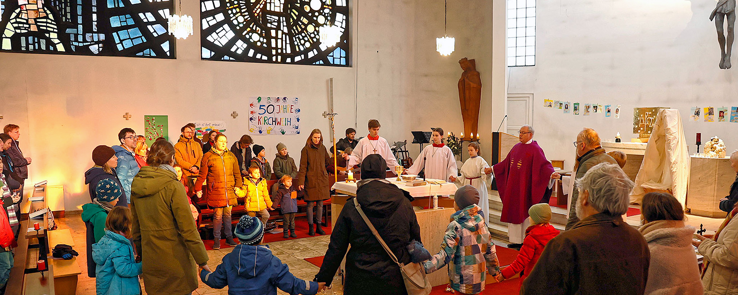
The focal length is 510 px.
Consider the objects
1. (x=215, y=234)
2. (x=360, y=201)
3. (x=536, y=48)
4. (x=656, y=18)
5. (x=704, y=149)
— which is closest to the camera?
(x=360, y=201)

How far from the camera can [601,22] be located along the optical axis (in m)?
10.7

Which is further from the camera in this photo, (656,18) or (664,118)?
(656,18)

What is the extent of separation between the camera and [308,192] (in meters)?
7.52

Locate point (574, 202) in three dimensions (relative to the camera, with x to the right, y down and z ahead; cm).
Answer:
(160, 43, 399)

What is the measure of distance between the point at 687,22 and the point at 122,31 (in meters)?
10.8

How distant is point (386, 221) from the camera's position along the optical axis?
285cm

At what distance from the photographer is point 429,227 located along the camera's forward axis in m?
4.94

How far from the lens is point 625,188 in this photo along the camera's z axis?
6.24 ft

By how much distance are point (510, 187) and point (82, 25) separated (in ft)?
27.7

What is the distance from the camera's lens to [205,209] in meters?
7.62

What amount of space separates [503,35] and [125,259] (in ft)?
27.3

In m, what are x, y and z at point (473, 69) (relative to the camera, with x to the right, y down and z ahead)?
(2.43, -1.80, 11.90)

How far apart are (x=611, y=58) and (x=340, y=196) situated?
7904mm

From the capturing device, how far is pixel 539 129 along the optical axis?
1166cm

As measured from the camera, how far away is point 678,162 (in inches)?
265

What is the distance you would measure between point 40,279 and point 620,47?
1057 cm

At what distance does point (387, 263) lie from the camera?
2861 mm

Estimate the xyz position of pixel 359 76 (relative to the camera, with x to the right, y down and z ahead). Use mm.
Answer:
(-219, -1715, 12455)

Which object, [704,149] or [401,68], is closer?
[704,149]

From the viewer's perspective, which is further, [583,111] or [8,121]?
[583,111]

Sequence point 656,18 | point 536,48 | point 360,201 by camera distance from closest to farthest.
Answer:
1. point 360,201
2. point 656,18
3. point 536,48

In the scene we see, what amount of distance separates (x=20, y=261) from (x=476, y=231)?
443 cm
